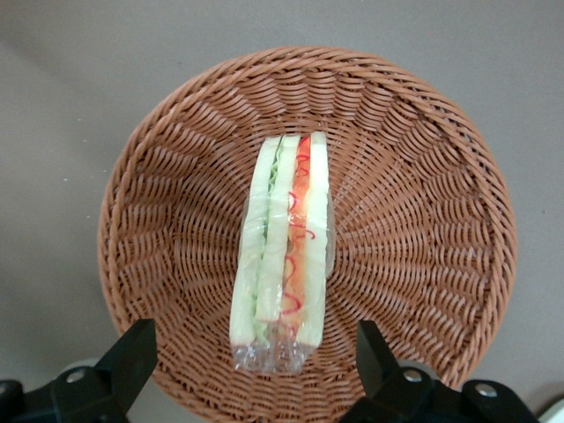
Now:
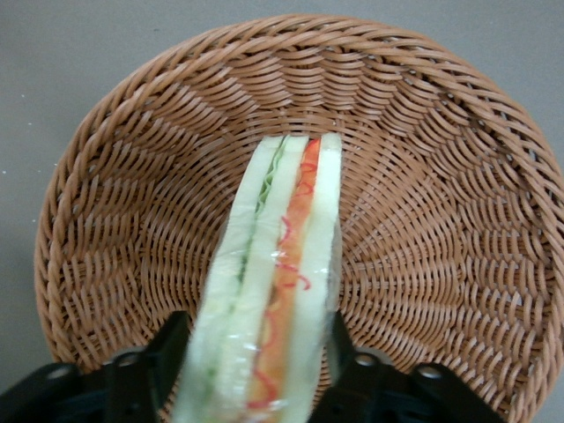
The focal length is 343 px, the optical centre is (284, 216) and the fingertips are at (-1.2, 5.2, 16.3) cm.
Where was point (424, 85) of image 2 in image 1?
[381, 91]
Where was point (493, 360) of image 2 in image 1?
[459, 304]
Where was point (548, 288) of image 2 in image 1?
[491, 239]
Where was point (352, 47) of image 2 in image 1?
[325, 67]
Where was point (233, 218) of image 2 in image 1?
[252, 197]
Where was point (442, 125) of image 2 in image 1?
[400, 120]
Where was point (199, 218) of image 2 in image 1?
[218, 205]
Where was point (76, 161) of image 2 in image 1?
[128, 163]
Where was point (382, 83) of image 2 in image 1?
[351, 91]
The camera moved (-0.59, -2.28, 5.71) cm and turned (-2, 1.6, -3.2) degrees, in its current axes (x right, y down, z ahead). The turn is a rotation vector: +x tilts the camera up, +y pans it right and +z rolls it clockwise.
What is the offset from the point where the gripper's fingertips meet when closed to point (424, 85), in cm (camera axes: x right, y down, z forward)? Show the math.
Match in image 1: (381, 91)
Lens distortion: small
Corrected for the turn = (381, 91) rotated by (2, -1.6, 3.2) degrees = (379, 84)
Shift in x = 379 - 424 = -45 px
Pixels from centre = 379 - 284 = 95 px
Depth = (focal length * move right - pixels from centre * move ahead) / shift = (343 * (-0.59) - 95 * 5.71) / (-45) = (-202.37 - 542.45) / (-45) = -744.82 / (-45) = 16.6 cm
Right of the camera = (x - centre x) * depth / focal length = (424 - 284) * 16.6 / 343 = 6.8 cm
Down from the camera = (y - centre y) * depth / focal length = (85 - 216) * 16.6 / 343 = -6.3 cm
From the fingertips = (right, down, depth) - fingertips = (6.8, -6.3, 16.6) - (-1.2, 5.2, 16.3) = (8.0, -11.5, 0.3) cm
Between the fingers? no
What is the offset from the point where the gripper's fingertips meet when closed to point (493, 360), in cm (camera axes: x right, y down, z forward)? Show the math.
Match in image 1: (459, 304)
Lens distortion: small
Corrected for the turn = (459, 304) rotated by (2, -1.6, 3.2) degrees = (441, 299)
Shift in y = 299 - 360 = -61 px
Pixels from centre = 299 - 216 = 83 px
Depth = (focal length * move down - pixels from centre * move ahead) / shift = (343 * (-2.28) - 83 * 5.71) / (-61) = (-782.04 - 473.93) / (-61) = -1255.97 / (-61) = 20.6 cm
Right of the camera ~ 12.7 cm
Down from the camera ~ 8.8 cm
From the fingertips = (right, down, depth) - fingertips = (12.7, 8.8, 20.6) - (-1.2, 5.2, 16.3) = (13.9, 3.6, 4.3) cm
Between the fingers? no
